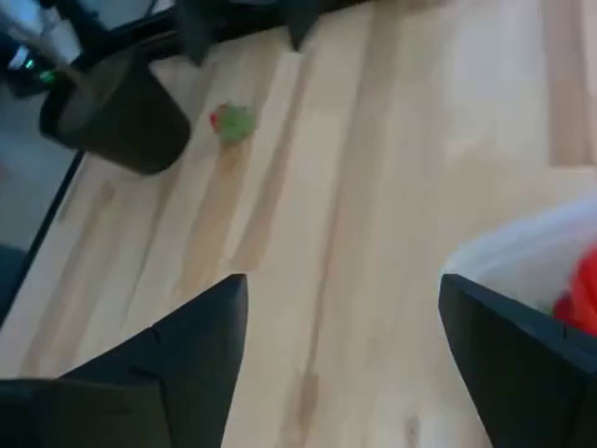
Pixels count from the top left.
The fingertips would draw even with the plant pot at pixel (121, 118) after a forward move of 27.4 centimeters.
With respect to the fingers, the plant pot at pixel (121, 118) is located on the left.
